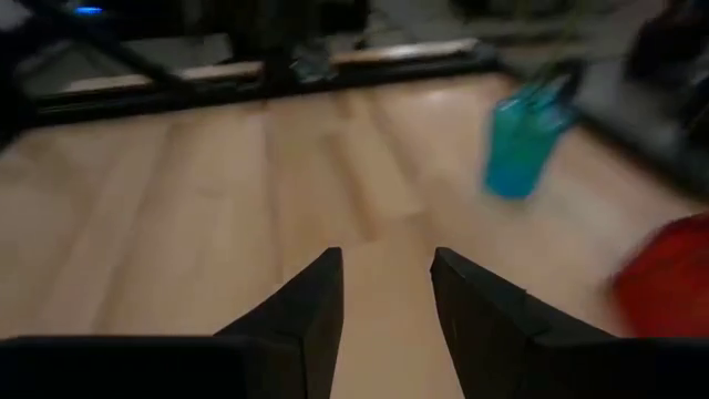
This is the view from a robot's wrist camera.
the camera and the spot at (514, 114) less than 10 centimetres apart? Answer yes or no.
No
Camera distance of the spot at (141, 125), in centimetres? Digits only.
49.1
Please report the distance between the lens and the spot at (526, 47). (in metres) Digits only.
3.154
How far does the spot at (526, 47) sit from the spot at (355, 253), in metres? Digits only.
3.514
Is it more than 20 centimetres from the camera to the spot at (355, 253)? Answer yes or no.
Yes
